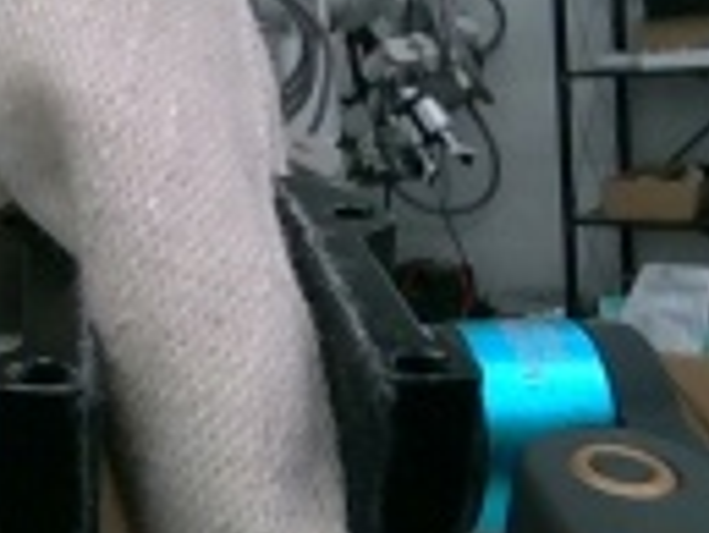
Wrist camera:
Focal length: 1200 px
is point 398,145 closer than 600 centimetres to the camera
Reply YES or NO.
YES.
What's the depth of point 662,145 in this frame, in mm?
It's roughly 3459 millimetres from the lens.
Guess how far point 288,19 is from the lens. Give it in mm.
3103 millimetres, roughly.
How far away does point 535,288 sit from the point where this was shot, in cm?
Its depth is about 354.3 centimetres.
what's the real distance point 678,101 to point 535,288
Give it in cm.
About 61.3 centimetres, straight-line.
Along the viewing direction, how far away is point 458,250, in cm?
It's 365.4 centimetres away.
